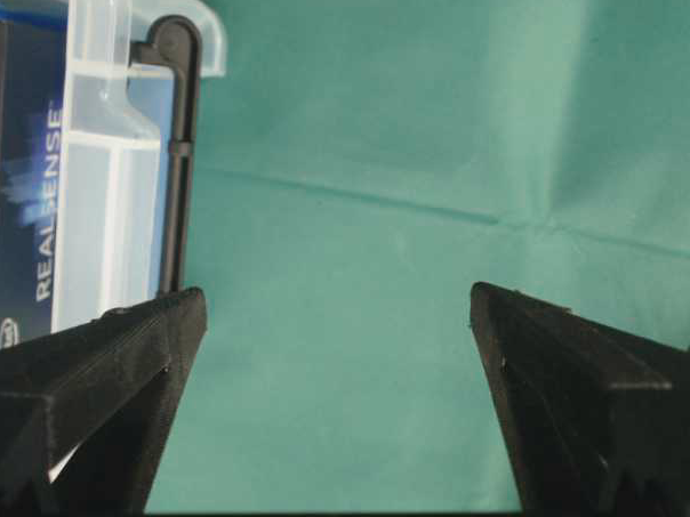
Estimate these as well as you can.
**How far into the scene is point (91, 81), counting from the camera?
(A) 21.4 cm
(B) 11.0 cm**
A

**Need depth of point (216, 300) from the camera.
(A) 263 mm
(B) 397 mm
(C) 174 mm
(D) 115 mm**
B

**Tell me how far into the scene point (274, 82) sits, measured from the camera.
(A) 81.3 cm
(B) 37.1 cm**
B

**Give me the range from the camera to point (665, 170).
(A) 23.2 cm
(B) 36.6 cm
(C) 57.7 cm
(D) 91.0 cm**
B

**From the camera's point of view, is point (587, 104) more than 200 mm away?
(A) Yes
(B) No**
A

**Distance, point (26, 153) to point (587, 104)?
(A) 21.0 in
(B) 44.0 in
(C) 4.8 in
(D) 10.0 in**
D

